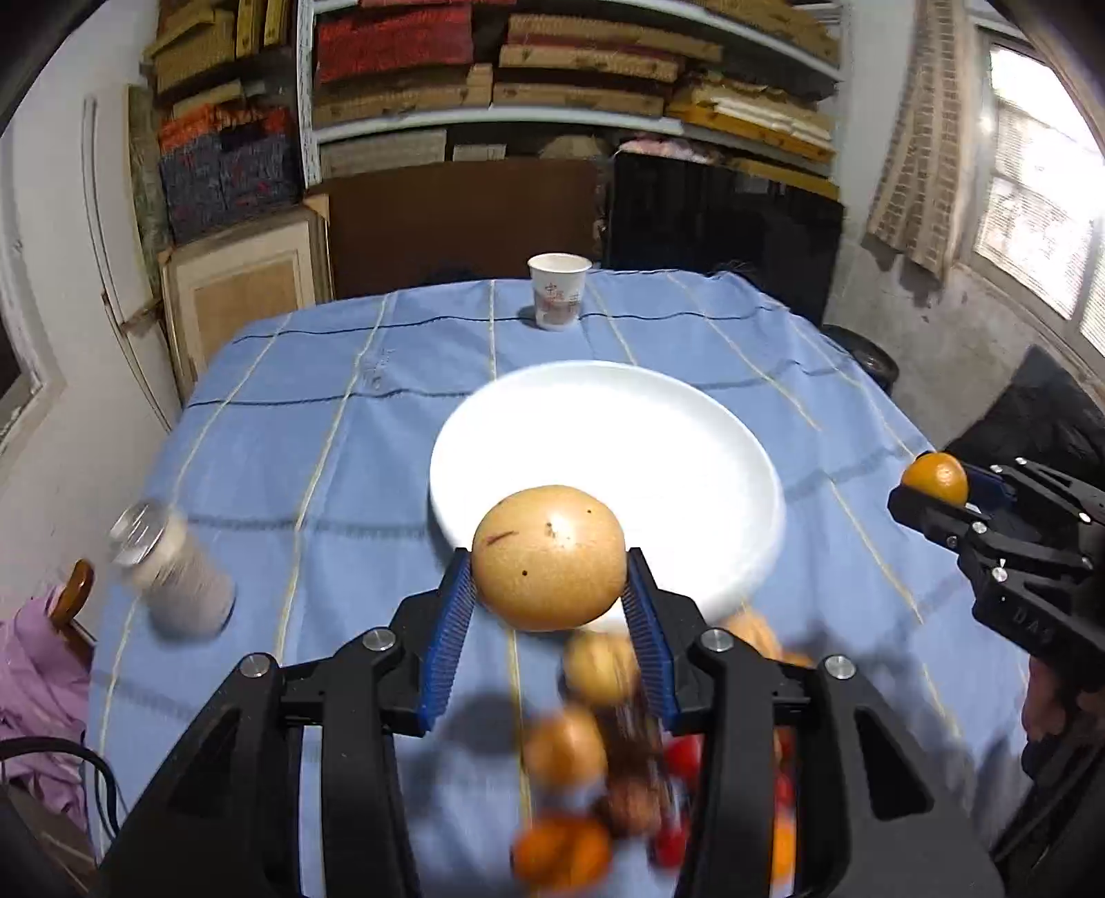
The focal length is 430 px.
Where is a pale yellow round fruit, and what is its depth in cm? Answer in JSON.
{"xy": [548, 556], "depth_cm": 10.3}
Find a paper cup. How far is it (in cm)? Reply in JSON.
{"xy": [558, 291], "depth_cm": 47.0}
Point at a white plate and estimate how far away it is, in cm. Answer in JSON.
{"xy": [621, 429], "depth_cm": 36.6}
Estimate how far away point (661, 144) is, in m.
1.086
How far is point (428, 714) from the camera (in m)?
0.061
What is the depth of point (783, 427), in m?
0.381
